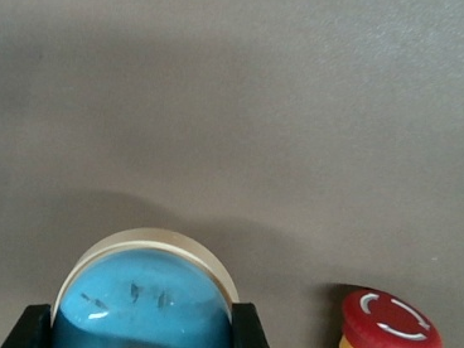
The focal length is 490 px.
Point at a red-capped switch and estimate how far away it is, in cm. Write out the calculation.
Pixel: (388, 338)
Edge pixels: (343, 337), (439, 337)
Apparent span = 439 − 343 = 96 px
Real span ≈ 3.6 cm
Distance = focal length × real span / apparent span = 490 × 3.6 / 96 = 18.4 cm
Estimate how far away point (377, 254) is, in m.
0.21
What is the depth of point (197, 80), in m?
0.20
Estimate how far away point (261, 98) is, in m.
0.20
